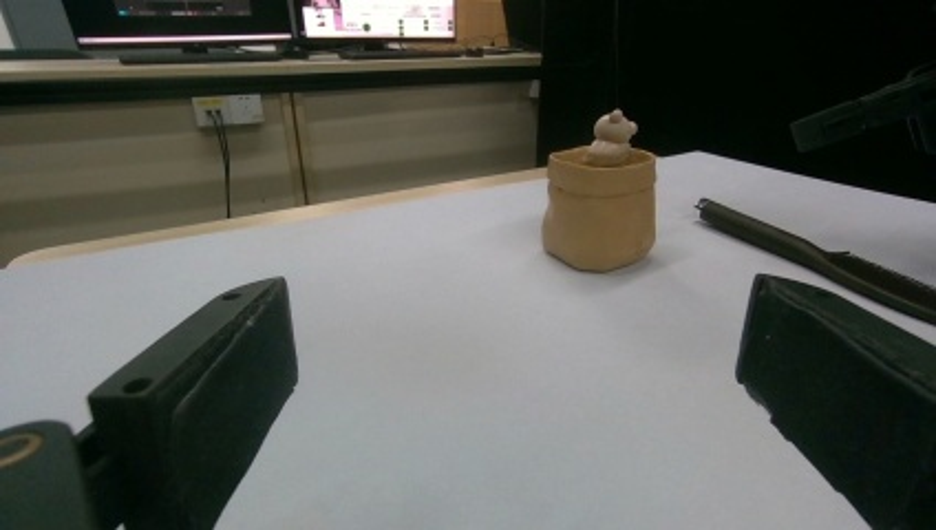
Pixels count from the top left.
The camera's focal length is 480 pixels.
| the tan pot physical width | 7.5 centimeters |
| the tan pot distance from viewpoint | 32.8 centimeters |
